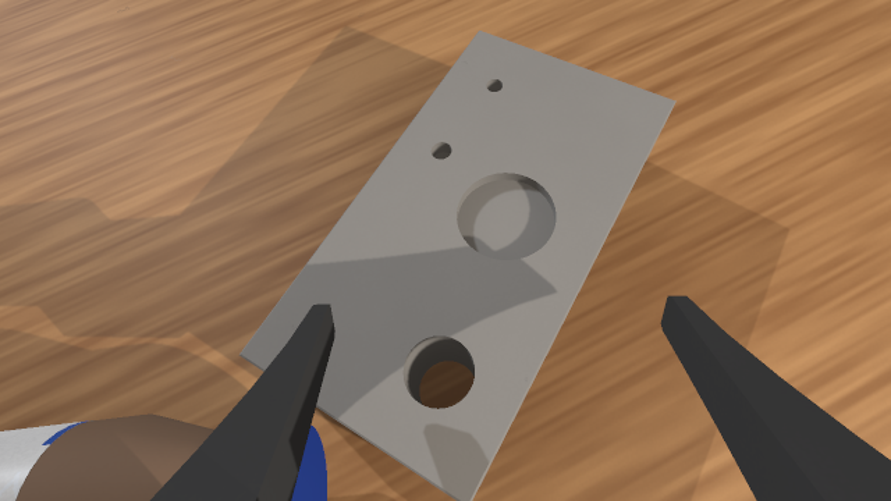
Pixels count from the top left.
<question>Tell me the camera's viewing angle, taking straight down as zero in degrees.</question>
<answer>25</answer>
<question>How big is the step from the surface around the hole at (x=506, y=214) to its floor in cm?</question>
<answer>0.4</answer>
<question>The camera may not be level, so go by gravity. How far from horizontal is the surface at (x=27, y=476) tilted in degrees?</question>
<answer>23</answer>
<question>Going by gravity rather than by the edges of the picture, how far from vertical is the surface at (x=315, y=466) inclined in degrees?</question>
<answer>0</answer>
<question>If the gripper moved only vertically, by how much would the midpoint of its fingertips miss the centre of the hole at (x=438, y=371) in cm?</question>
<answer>1.7</answer>
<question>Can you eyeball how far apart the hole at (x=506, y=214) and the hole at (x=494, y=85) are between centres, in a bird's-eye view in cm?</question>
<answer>4.7</answer>
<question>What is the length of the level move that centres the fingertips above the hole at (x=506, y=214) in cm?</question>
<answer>3.4</answer>
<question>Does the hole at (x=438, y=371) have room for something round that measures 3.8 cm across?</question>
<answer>No</answer>
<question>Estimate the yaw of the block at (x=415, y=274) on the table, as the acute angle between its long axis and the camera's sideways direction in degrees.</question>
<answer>59</answer>
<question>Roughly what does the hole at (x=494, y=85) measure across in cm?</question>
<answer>0.5</answer>
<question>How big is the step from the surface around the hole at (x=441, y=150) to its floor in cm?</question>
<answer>0.5</answer>
